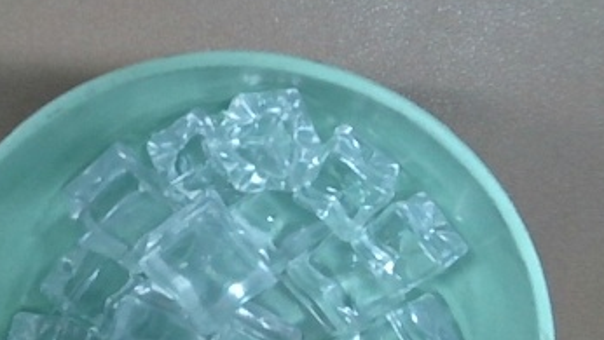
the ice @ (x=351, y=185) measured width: 1.8 cm
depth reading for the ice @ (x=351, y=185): 15.8 cm
